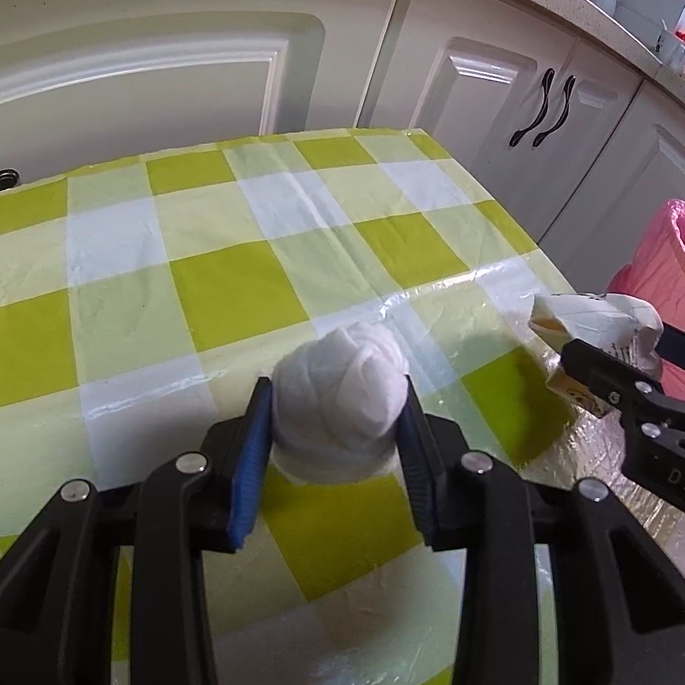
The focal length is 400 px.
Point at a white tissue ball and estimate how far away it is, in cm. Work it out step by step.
Location: (341, 389)
Endpoints: (273, 403), (405, 402)
Size in pixels = √((405 - 273)² + (403 - 402)²) = 132 px
Real size ≈ 3.7 cm
Distance from the camera = focal length · real size / size in pixels = 400 · 3.7 / 132 = 11.2 cm
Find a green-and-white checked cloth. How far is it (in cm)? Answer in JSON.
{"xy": [69, 325], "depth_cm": 15.7}
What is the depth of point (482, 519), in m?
0.060
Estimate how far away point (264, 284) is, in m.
0.199
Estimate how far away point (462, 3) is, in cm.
27.6
